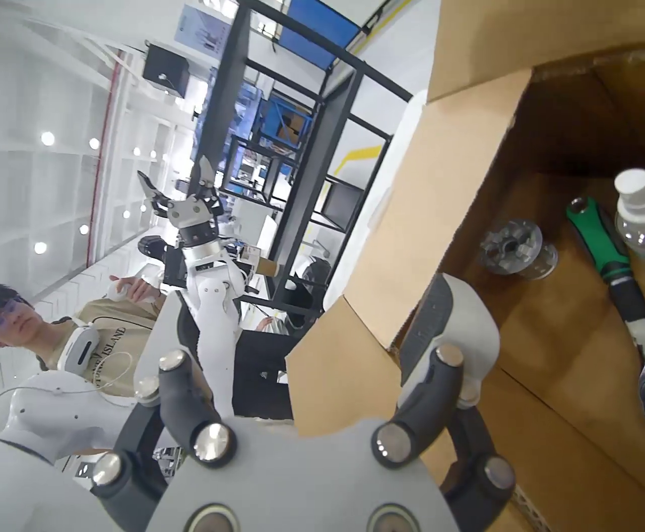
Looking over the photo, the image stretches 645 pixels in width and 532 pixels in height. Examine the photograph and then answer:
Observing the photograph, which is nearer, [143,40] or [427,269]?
[427,269]

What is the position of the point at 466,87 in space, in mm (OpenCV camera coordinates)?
(136, -161, 193)

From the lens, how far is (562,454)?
0.172 metres

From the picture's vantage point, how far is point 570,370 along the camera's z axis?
0.670 feet

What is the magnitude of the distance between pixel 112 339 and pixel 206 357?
1.856 ft

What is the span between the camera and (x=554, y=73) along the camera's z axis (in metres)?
0.130

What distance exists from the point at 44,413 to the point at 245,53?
1.006 meters

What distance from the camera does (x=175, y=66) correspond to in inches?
113.42

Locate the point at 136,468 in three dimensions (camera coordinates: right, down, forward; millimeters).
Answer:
(-47, 53, 66)

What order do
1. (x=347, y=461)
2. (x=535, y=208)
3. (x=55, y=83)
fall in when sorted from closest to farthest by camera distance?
1. (x=347, y=461)
2. (x=535, y=208)
3. (x=55, y=83)

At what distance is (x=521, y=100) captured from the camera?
0.488 ft

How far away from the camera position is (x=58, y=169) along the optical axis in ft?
12.270

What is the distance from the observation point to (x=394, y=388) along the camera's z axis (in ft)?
0.621

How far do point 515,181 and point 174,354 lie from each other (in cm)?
35.1

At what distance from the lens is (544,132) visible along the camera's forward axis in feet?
0.613

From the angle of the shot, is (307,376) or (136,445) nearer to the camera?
(136,445)

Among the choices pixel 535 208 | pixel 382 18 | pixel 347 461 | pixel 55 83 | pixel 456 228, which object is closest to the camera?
pixel 347 461

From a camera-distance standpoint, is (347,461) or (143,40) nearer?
(347,461)

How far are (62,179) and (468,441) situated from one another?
5.924m

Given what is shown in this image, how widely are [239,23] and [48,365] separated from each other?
3.638 feet

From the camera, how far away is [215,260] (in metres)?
0.473

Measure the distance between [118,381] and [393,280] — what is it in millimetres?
866

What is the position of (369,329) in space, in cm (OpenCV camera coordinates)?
(5.7, 5.6, 23.9)
